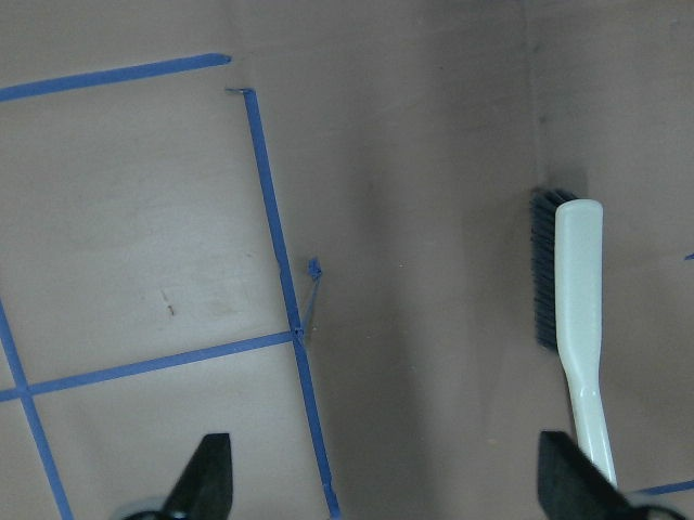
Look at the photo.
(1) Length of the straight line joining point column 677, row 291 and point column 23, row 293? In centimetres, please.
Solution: 59.5 centimetres.
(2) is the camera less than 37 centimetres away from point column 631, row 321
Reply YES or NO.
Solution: NO.
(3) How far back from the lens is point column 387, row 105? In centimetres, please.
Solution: 42.5 centimetres.
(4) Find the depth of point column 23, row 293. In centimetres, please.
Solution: 42.0 centimetres.
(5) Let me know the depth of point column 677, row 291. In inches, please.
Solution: 19.2 inches.
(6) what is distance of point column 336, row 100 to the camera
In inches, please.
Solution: 16.5 inches.
